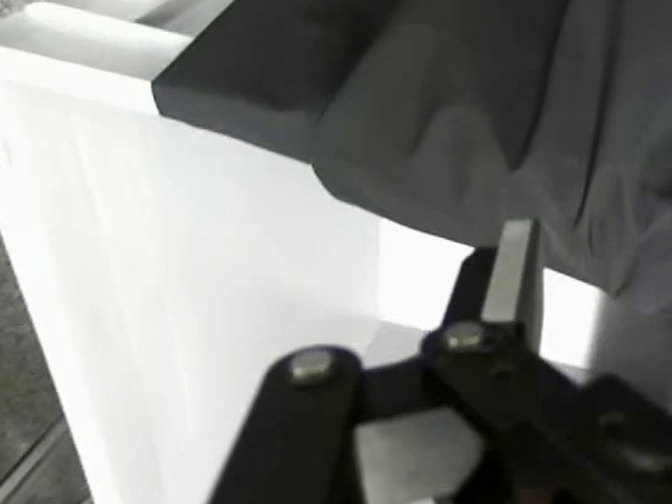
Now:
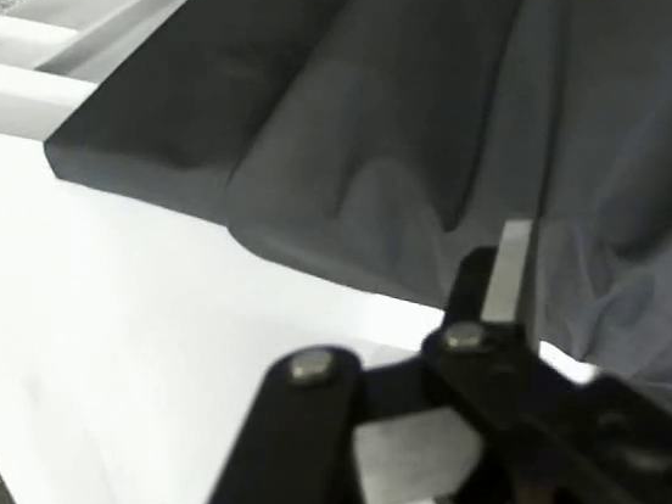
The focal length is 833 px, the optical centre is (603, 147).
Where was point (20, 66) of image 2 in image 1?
[119, 18]
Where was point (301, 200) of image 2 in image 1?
[381, 141]
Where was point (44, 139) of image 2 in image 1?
[151, 79]
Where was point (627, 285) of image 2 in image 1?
[664, 225]
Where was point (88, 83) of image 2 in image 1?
[182, 35]
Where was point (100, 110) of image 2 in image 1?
[198, 58]
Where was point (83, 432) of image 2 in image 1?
[130, 369]
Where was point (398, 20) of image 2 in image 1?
out of view
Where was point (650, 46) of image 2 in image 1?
out of view
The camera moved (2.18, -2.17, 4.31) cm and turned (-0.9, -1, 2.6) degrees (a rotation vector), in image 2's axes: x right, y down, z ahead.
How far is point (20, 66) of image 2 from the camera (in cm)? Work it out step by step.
In image 1: (119, 18)
Lens distortion: small
Without the rotation = (119, 18) rotated by (0.9, 1, -2.6) degrees = (132, 28)
Disparity in x = 132 - 20 = 112 px
Pixels from centre = 132 - 603 = -471 px
Depth = (focal length · move right - pixels from centre · move ahead) / disparity = (833 · 2.18 - (-471) · 4.31) / 112 = (1815.94 - (-2030.01)) / 112 = 3845.95 / 112 = 34.3 cm
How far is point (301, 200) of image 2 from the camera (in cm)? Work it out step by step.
In image 1: (381, 141)
Lens distortion: small
Without the rotation = (381, 141) rotated by (0.9, 1, -2.6) degrees = (396, 138)
Disparity in x = 396 - 301 = 95 px
Pixels from centre = 396 - 603 = -207 px
Depth = (focal length · move right - pixels from centre · move ahead) / disparity = (833 · 2.18 - (-207) · 4.31) / 95 = (1815.94 - (-892.17)) / 95 = 2708.11 / 95 = 28.5 cm
